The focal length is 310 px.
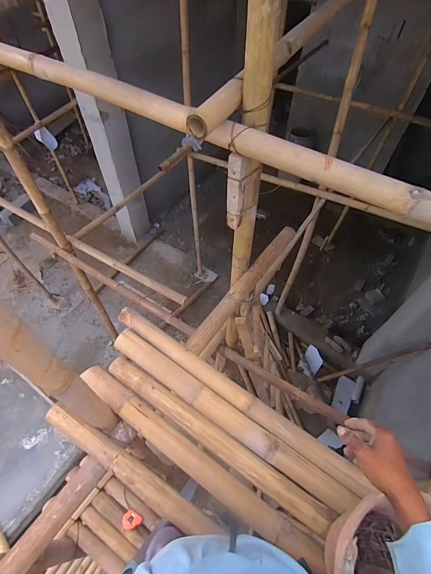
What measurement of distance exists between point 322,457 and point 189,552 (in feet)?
1.474

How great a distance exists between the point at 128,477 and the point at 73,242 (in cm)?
177.3

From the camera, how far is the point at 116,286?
197.1cm

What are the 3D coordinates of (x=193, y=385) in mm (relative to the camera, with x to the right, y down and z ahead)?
(-59, 271, 844)

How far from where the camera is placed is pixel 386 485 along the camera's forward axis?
1.433 feet

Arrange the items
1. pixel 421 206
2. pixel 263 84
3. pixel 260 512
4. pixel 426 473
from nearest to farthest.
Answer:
1. pixel 421 206
2. pixel 263 84
3. pixel 260 512
4. pixel 426 473

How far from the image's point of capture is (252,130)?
0.682 metres

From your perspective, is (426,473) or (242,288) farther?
(426,473)

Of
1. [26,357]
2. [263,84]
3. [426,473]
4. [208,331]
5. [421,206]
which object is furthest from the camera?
[426,473]

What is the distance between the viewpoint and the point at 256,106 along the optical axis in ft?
2.208

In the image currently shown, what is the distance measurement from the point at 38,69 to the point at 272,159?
738mm

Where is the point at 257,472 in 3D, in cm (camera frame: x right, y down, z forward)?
(10.1, 44.5, 73.8)

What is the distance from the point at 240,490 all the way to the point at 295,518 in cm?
13.5

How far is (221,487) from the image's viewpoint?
0.732 meters

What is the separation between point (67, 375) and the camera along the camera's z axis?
564 mm

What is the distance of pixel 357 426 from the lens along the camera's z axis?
534 mm

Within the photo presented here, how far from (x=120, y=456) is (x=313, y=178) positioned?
80.4 centimetres

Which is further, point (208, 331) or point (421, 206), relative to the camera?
point (208, 331)

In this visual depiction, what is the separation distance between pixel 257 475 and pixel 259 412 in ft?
0.481

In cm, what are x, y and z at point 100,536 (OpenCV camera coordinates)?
(-46.1, 99.6, 123.1)

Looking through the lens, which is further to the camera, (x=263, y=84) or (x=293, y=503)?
(x=293, y=503)

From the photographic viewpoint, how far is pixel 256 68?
2.022 feet

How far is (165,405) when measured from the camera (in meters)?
0.845
